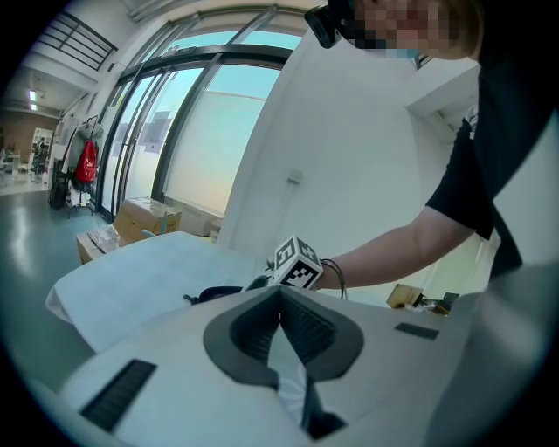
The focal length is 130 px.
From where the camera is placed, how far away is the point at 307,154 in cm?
82.4

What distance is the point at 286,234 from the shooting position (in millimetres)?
900

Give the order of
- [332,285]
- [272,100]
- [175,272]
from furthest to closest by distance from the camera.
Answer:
[272,100], [175,272], [332,285]

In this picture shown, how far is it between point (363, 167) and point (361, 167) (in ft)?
0.08

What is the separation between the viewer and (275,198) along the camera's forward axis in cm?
86.7

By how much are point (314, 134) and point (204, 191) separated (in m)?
1.13

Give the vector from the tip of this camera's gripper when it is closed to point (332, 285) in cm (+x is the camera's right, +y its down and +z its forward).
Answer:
(10.3, 7.8, 14.1)

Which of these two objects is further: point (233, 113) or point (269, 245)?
point (233, 113)

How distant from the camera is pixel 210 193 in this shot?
1235mm

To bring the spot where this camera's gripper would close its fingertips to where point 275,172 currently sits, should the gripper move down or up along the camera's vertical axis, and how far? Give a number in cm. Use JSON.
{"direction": "up", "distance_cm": 38.7}

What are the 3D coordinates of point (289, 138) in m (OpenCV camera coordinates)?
(0.070, -0.575, 0.808)

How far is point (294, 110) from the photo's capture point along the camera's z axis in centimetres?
77.4

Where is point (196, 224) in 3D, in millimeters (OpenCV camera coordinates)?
(-1052, 29, 1510)

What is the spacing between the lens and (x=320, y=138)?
2.638ft

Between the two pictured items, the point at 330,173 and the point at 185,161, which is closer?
the point at 330,173

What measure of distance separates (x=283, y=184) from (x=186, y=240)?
655 mm

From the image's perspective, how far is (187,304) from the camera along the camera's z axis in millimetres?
265

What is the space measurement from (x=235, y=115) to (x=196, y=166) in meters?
0.66

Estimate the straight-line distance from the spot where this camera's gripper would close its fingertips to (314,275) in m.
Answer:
0.12

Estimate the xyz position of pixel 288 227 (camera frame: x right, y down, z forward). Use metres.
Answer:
(0.065, 0.033, 0.893)

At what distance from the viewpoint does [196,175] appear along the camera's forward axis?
3.954 ft

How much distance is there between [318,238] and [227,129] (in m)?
1.34

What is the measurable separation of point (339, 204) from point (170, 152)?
1.78 m

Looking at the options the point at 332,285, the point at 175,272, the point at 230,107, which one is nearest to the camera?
the point at 332,285

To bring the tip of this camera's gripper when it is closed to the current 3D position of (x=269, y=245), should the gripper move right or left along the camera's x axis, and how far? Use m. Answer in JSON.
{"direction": "left", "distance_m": 0.076}

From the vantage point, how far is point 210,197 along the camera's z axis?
4.078 ft

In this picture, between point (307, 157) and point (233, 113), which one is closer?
point (307, 157)
